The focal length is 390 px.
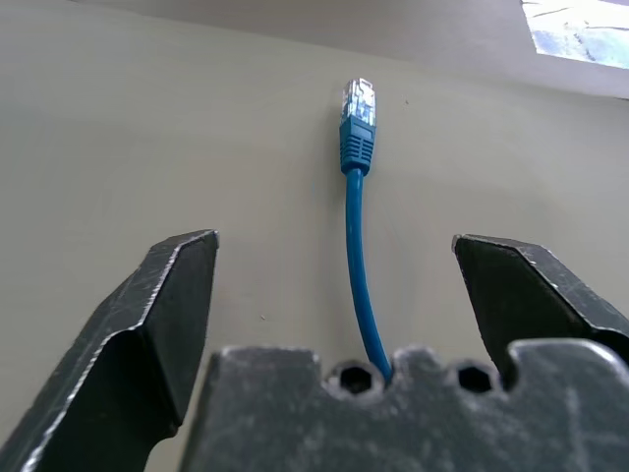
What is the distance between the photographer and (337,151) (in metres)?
0.156

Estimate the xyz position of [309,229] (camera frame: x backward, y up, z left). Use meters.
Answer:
(-0.132, 0.002, 0.000)

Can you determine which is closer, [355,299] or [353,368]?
[353,368]

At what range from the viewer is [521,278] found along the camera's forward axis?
7.3 cm

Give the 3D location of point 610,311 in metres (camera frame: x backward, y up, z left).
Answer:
(-0.061, -0.012, -0.048)

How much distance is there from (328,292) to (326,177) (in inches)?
1.91

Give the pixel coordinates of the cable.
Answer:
(356,242)

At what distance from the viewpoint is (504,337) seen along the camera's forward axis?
0.254 feet

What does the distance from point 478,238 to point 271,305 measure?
0.191 ft

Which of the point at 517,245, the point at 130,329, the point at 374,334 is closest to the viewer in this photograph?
the point at 130,329

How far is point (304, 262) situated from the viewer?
0.407 feet

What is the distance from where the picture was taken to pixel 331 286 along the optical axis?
12.1cm

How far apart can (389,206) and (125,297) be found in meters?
0.103

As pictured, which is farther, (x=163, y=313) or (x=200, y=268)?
(x=200, y=268)

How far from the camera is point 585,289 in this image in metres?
0.065

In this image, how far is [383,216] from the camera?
14.0cm

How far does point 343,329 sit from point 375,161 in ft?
0.241

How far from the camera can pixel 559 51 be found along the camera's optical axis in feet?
0.755
